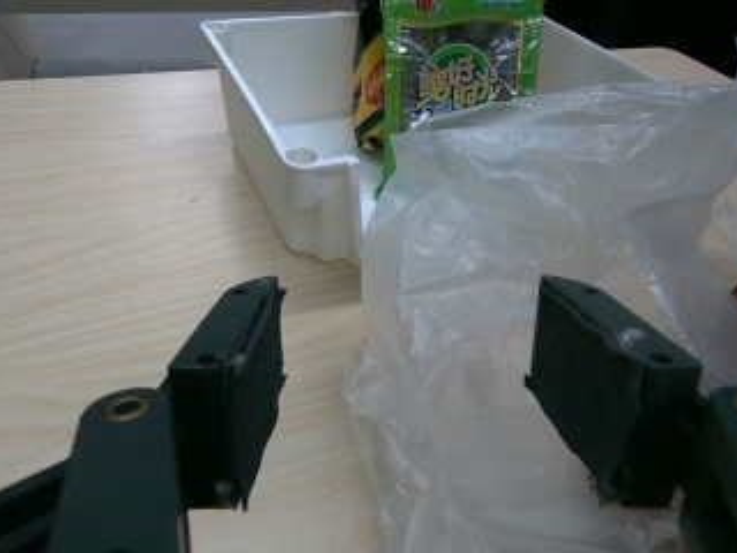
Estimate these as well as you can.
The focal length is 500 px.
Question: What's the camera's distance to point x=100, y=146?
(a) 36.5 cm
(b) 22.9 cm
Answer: a

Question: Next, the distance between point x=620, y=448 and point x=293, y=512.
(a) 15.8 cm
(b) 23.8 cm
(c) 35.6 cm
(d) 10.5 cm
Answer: a

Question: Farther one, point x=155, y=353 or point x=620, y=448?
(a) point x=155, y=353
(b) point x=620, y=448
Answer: a

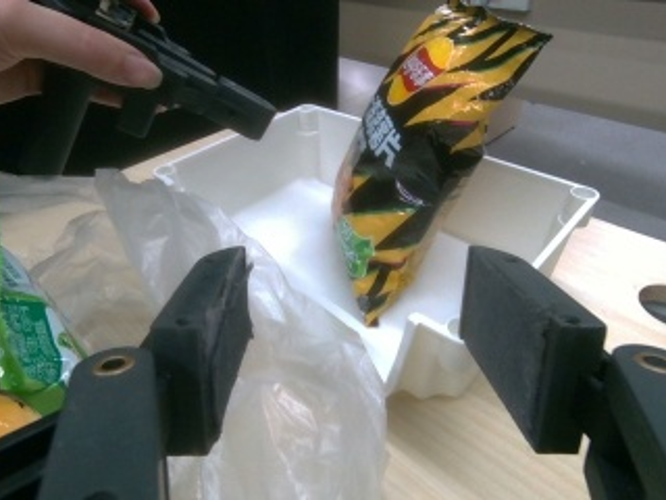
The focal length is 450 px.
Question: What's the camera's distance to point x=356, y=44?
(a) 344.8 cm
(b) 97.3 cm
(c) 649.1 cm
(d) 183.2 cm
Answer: d

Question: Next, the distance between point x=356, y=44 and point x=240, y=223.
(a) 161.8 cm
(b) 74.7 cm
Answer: a

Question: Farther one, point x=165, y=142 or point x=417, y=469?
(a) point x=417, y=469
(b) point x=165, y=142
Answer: b

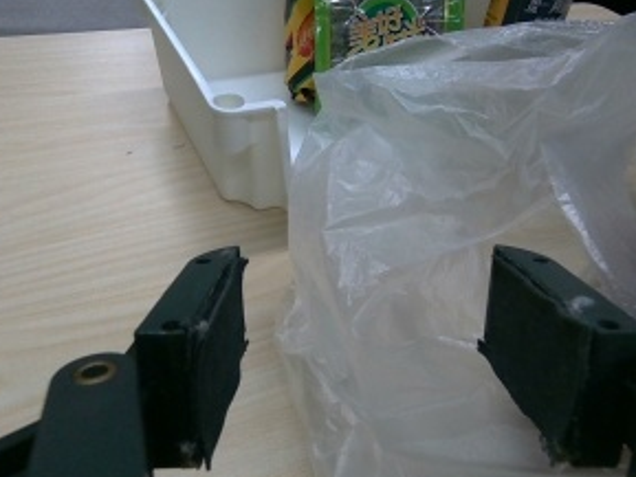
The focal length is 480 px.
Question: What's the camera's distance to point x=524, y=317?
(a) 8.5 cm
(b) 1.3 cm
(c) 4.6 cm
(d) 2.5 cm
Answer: a

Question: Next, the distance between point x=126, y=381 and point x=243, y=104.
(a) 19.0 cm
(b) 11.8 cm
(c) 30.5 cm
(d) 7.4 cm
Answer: a

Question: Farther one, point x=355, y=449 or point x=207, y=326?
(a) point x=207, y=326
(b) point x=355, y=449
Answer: b

